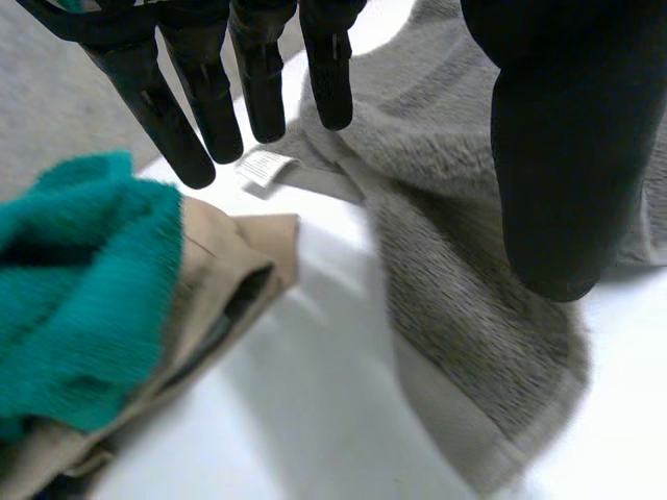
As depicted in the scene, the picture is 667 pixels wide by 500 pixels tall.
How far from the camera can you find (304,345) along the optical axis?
0.676 ft

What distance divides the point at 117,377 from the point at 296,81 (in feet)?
1.676

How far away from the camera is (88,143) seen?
0.544m

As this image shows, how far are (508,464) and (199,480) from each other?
0.421 feet

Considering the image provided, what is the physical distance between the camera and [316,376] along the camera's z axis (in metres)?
0.191

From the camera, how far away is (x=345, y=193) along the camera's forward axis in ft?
0.936

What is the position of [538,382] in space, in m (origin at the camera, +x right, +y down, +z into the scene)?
(0.071, 0.045, 0.142)

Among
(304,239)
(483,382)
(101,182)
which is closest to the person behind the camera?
(483,382)

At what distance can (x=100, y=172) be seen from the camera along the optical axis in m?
0.300

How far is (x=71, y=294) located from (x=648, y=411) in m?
0.222

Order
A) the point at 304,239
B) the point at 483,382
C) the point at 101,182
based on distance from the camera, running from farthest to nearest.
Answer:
the point at 304,239 → the point at 101,182 → the point at 483,382

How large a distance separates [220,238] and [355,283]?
0.103m

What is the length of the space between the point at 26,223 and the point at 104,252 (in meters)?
0.033

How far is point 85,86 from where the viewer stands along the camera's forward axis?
521mm

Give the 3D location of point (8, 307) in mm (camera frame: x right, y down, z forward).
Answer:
(-133, 22, 166)

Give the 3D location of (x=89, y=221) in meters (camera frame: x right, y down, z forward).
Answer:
(-0.115, -0.015, 0.190)

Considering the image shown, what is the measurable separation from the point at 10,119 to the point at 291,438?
534 mm

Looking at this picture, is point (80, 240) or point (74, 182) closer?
point (80, 240)

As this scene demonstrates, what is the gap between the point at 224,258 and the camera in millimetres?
238

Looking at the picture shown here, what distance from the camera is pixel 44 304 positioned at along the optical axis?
0.569 feet

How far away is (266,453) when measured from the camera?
0.175 m

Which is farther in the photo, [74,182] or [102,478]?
[74,182]
